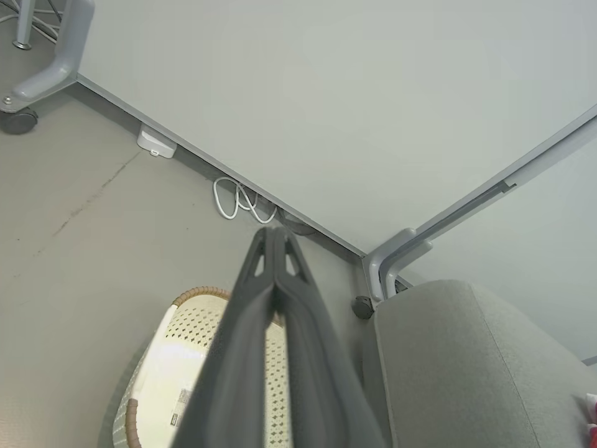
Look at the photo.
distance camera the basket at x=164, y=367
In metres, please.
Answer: About 0.475 metres
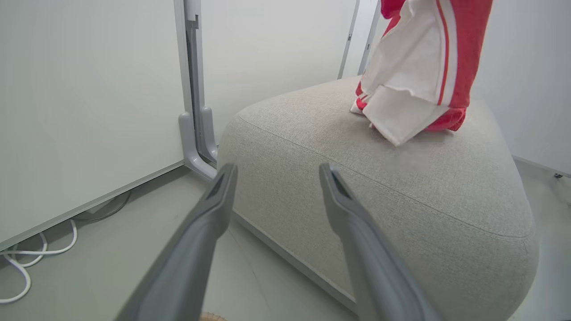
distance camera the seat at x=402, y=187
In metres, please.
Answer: About 0.292 metres
